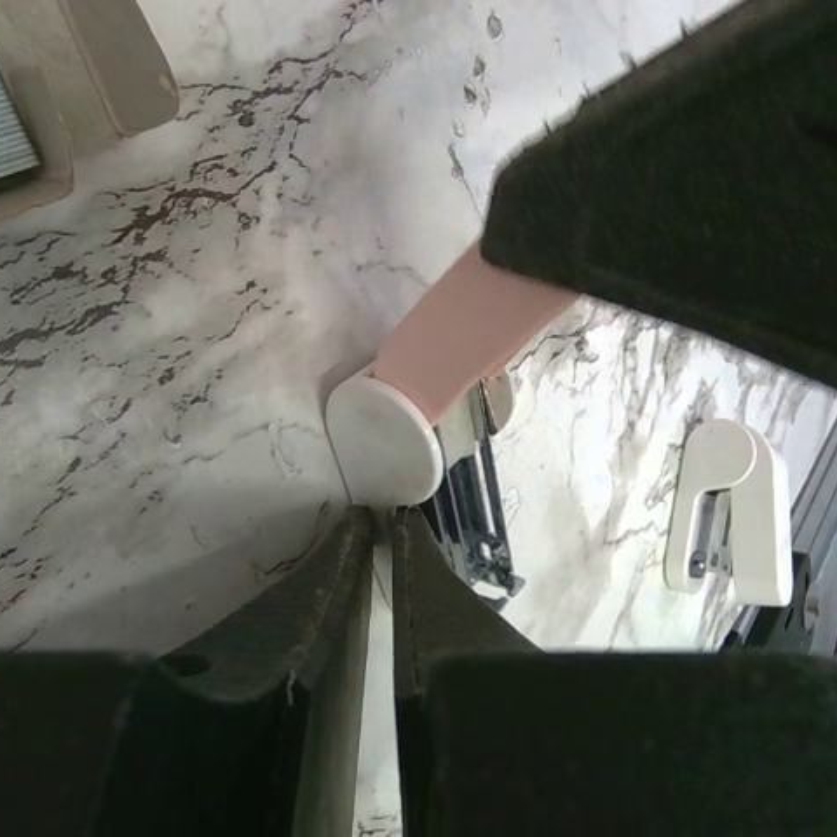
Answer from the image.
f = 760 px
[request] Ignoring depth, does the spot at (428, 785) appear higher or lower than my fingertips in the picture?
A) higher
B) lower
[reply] B
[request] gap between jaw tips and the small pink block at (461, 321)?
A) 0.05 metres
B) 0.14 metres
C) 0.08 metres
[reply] A
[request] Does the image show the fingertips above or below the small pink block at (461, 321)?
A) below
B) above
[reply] A
